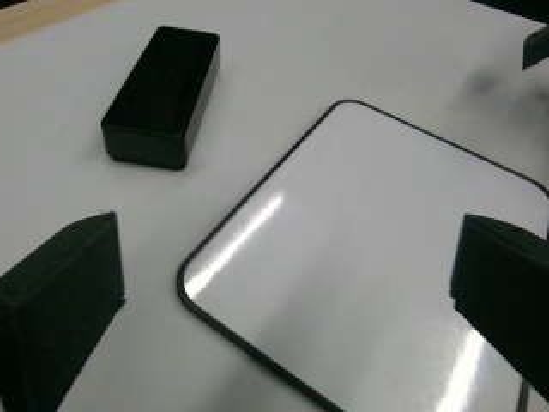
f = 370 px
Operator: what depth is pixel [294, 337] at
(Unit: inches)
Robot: 6.8 inches
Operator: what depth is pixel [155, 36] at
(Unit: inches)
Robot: 10.6 inches
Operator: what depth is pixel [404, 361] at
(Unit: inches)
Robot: 6.8 inches
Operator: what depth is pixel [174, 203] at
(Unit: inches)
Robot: 8.5 inches
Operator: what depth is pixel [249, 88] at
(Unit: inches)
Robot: 11.7 inches
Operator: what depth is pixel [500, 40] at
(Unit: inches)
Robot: 16.2 inches
